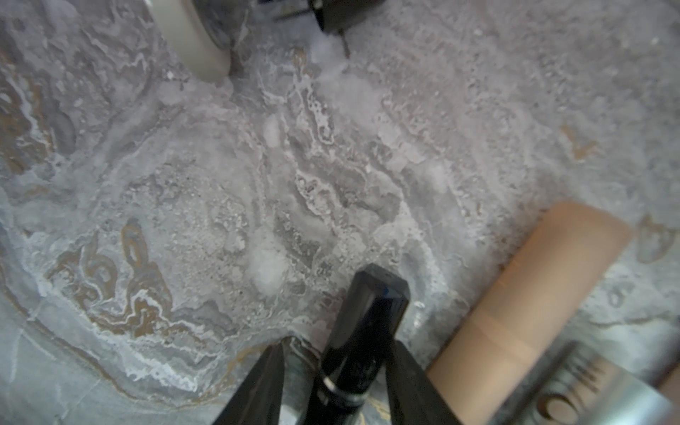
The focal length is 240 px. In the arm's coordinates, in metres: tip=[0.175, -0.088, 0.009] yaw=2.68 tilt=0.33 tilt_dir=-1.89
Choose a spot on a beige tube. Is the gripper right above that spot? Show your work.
Beige tube: at (579, 239)
Going straight down, the gripper lands at: (334, 352)
Gap right in the picture ≈ 0.072 m
Gap up in the picture ≈ 0.048 m
Picture right, in the arm's axes = (cos(yaw), sin(yaw)) = (cos(2.68), sin(2.68)) = (-0.895, 0.445)
Picture up, in the arm's axes = (-sin(yaw), cos(yaw)) = (-0.445, -0.895)
Move = gap right · picture right + gap up · picture up = 0.072 · (-0.895, 0.445) + 0.048 · (-0.445, -0.895) = (-0.086, -0.011) m
Goal = tip + move = (0.175, -0.088) + (-0.086, -0.011) = (0.089, -0.099) m
Distance to move = √((-0.086)² + (-0.011)²) = 0.087 m
Lined up (within 0.02 m)? 0.087 ≥ 0.02, so no
